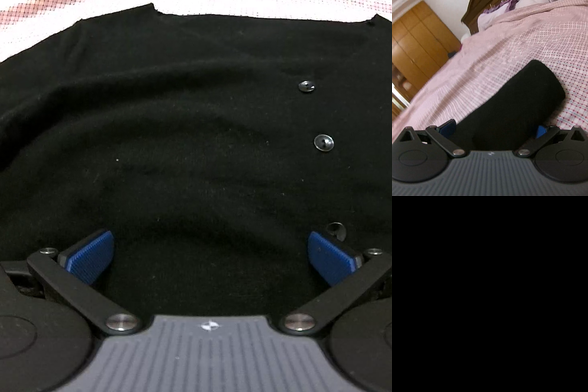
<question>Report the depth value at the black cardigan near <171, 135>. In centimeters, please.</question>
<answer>That's 17.0 centimeters.</answer>
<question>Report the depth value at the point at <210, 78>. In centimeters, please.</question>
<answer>That's 19.5 centimeters.</answer>
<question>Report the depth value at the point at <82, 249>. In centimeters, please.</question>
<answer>That's 10.9 centimeters.</answer>
